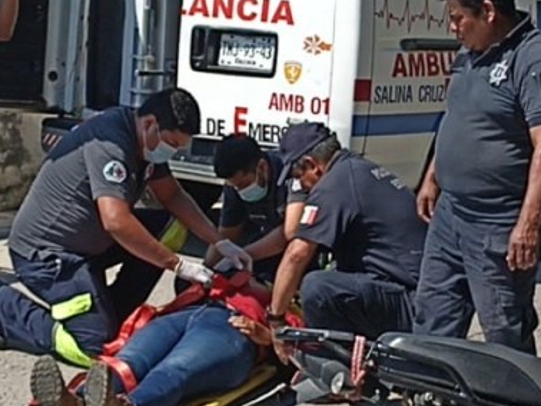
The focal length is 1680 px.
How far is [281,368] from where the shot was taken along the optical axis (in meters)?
6.70

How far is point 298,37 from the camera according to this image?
320 inches

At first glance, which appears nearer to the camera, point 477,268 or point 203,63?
point 477,268

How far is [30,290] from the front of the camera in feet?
22.7

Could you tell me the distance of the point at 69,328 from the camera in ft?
22.2

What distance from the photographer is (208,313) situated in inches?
254

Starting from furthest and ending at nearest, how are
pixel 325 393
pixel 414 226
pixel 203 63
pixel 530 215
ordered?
pixel 203 63, pixel 414 226, pixel 530 215, pixel 325 393

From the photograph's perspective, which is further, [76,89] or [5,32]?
[76,89]

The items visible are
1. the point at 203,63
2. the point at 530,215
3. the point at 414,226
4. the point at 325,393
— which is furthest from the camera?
the point at 203,63

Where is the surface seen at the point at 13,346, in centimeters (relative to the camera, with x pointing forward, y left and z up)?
(707, 108, -61)

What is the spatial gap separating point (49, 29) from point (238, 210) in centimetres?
191

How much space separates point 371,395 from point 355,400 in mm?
155

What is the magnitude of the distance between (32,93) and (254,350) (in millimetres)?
2809

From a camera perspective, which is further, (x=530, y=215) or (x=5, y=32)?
(x=5, y=32)

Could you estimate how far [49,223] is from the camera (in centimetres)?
681

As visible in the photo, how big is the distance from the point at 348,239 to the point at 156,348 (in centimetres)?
91

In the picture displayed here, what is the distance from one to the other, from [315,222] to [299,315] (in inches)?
22.1

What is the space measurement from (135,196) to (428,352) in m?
2.93

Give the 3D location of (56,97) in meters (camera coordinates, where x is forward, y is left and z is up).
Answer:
(8.70, 1.11, 0.54)

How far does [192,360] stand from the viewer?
6.17 meters

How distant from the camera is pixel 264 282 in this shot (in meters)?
7.09

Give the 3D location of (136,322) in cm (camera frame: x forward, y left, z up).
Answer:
(660, 53, -47)

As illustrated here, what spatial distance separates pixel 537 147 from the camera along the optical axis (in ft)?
18.1
